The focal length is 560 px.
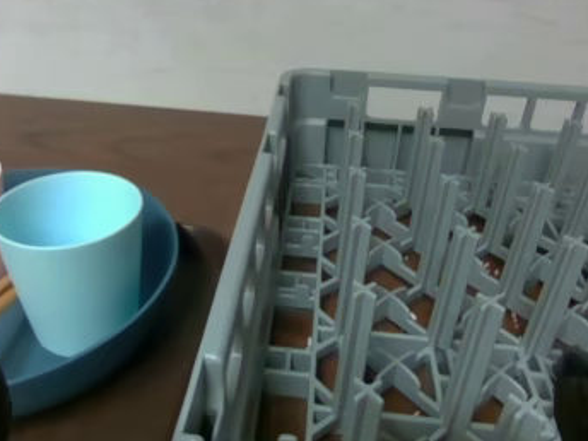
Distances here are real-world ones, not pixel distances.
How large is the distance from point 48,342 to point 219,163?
0.258 m

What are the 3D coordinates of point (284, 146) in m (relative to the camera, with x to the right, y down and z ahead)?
(-0.007, -0.053, 0.390)

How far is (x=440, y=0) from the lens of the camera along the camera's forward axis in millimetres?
529

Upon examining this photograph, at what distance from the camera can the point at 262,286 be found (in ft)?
0.960

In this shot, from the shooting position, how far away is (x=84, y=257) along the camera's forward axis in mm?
253

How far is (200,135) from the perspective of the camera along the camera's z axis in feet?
1.850

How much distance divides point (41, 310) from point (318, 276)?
0.168 m

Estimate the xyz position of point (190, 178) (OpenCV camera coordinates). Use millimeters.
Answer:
(-93, -38, 492)

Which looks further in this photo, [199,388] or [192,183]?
[192,183]

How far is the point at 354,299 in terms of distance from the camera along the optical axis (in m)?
0.246

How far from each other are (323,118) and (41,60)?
0.356 m

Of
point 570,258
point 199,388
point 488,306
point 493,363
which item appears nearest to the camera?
point 199,388

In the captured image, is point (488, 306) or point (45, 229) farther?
point (45, 229)

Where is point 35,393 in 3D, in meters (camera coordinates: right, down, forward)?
(-0.119, 0.080, 0.252)

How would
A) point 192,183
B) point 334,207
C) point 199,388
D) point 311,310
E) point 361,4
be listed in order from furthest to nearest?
point 361,4 > point 192,183 > point 334,207 > point 311,310 > point 199,388

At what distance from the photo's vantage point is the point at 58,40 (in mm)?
590

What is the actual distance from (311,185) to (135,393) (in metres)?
0.225

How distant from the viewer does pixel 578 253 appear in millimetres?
277

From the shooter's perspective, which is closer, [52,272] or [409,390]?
[52,272]

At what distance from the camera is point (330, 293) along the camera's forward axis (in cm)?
35.6

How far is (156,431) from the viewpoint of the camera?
27.5cm

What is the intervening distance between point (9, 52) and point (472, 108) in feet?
1.641

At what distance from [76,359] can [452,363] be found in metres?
0.196
